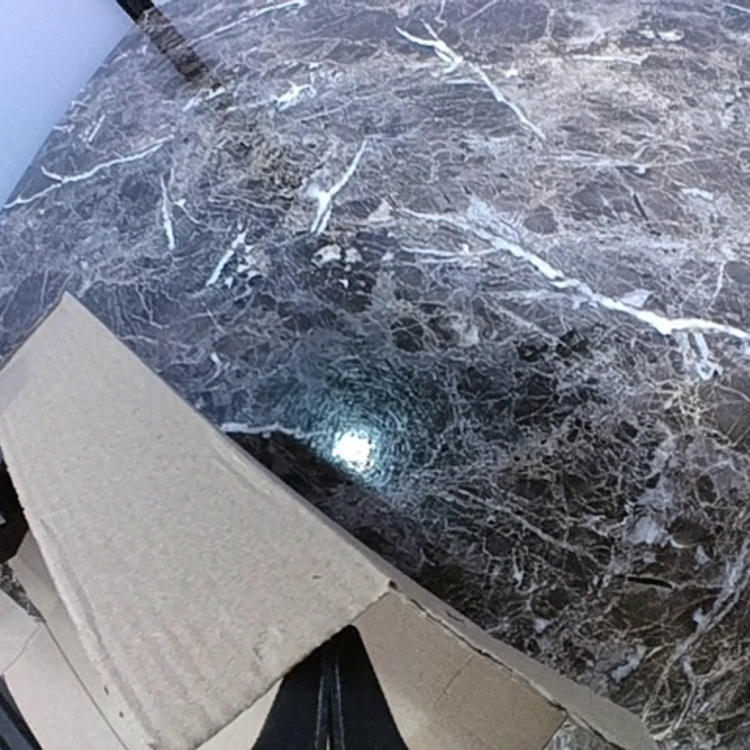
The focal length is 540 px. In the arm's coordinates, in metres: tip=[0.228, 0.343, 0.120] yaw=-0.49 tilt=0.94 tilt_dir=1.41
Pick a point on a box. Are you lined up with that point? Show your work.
Box: at (182, 577)
Spot straight below the gripper: (330, 648)
Offset right in the picture ≈ -0.023 m
Offset up in the picture ≈ 0.013 m
Picture right, in the arm's axes = (cos(yaw), sin(yaw)) = (cos(-0.49), sin(-0.49)) = (0.882, -0.471)
Picture up, in the arm's axes = (-sin(yaw), cos(yaw)) = (0.471, 0.882)
Move = offset right × picture right + offset up × picture up = -0.023 × (0.882, -0.471) + 0.013 × (0.471, 0.882) = (-0.014, 0.022) m
New position = tip + move = (0.228, 0.343) + (-0.014, 0.022) = (0.214, 0.365) m
Length of the move = √((-0.014)² + 0.022²) = 0.026 m
Lined up (within 0.02 m)? 0.026 ≥ 0.02, so no
